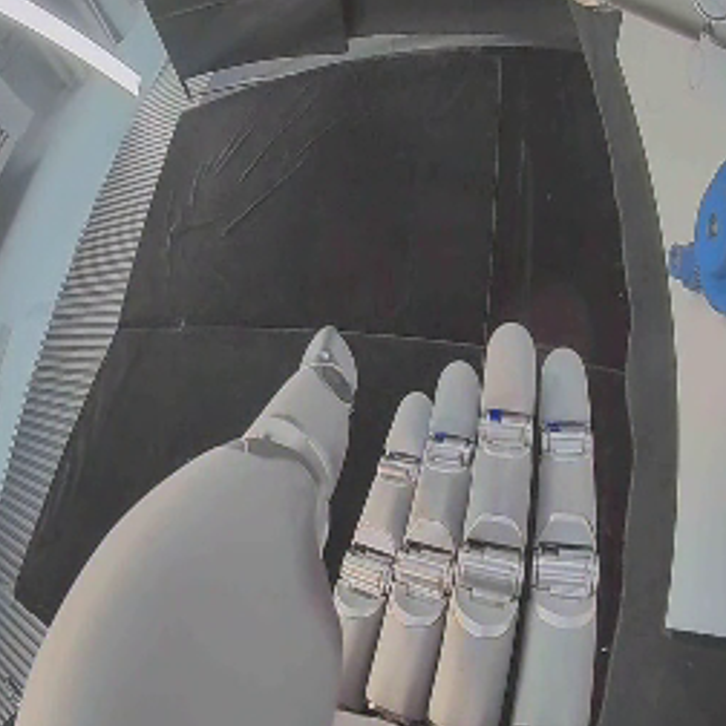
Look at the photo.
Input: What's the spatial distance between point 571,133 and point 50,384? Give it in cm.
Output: 170.4
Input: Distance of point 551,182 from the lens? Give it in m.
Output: 0.847
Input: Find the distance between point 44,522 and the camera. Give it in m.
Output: 0.833
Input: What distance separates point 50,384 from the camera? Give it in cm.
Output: 112.7
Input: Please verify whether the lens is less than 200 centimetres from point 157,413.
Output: yes
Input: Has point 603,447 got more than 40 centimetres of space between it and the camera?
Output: yes
